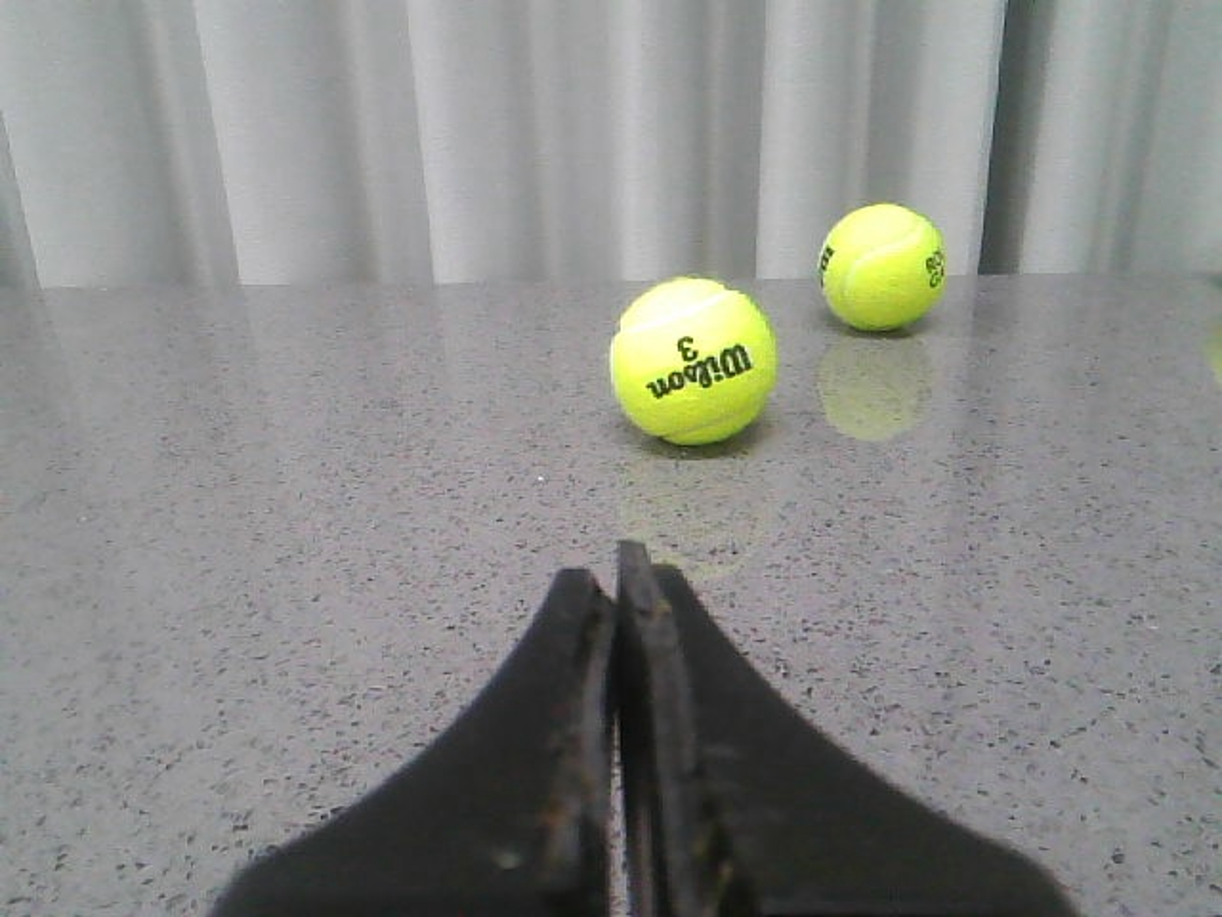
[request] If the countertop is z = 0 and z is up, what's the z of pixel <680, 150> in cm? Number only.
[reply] 9.1
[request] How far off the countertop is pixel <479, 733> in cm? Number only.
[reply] 11.1
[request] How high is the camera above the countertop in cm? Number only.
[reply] 16.5
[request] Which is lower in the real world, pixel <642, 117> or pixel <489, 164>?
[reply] pixel <489, 164>
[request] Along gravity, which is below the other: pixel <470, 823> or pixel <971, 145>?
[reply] pixel <971, 145>
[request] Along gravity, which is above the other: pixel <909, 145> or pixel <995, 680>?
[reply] pixel <909, 145>
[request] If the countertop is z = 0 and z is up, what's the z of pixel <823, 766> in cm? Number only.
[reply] 11.1
